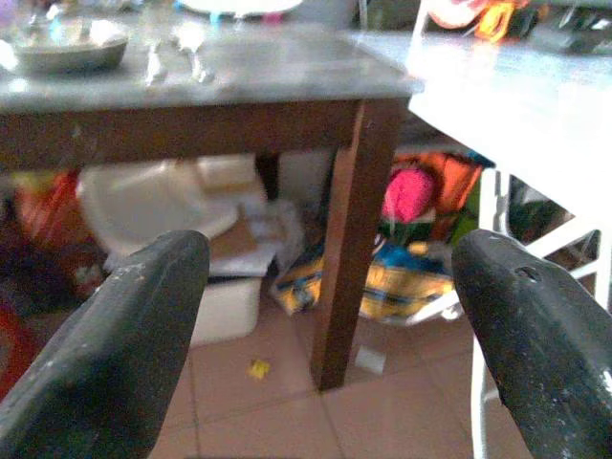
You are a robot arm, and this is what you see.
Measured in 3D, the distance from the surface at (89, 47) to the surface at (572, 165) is 436 millimetres.
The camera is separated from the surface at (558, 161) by 316 millimetres.
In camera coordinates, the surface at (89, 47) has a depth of 363 millimetres.
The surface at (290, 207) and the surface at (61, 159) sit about 727 millimetres from each other.
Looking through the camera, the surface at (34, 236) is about 878 millimetres away.
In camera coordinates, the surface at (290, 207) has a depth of 1099 millimetres.
